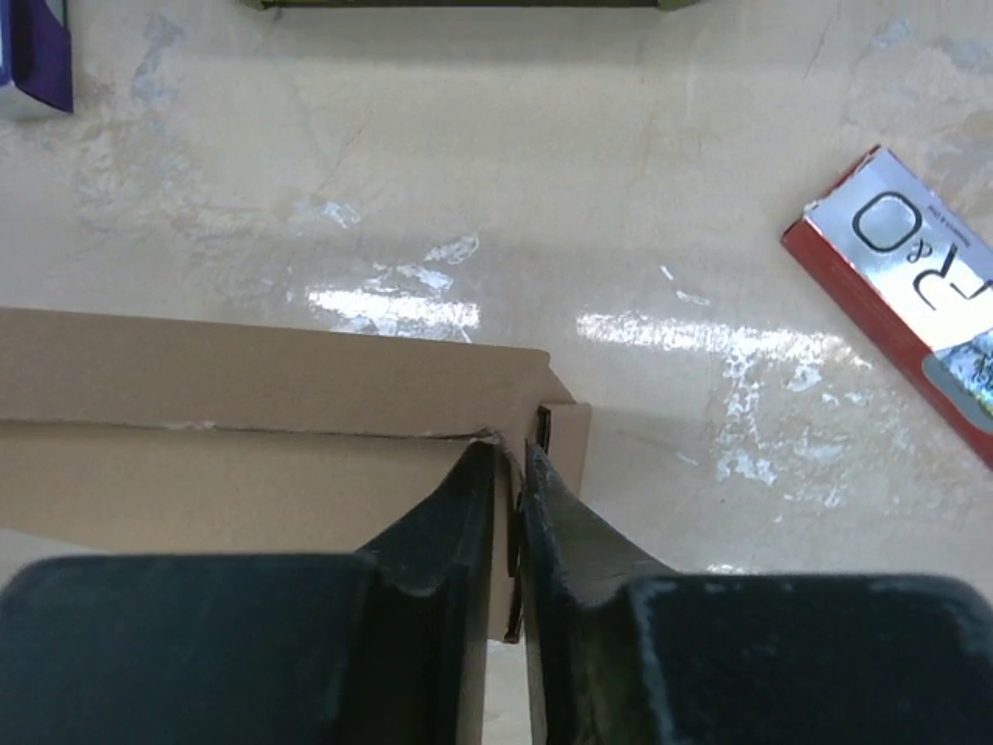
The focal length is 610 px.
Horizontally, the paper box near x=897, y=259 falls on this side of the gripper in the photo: right
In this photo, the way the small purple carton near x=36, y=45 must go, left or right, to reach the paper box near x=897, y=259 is right.
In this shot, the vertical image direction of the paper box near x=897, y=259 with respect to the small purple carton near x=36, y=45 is down.
